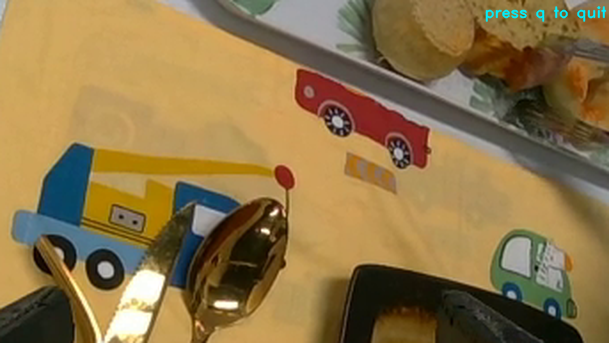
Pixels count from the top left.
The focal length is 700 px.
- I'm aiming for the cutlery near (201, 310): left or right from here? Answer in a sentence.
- To line up with the cutlery near (201, 310), the gripper must shift left.
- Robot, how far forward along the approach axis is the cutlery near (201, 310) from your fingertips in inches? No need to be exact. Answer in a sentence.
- The along-axis distance from the fingertips to the cutlery near (201, 310) works out to 4 inches.
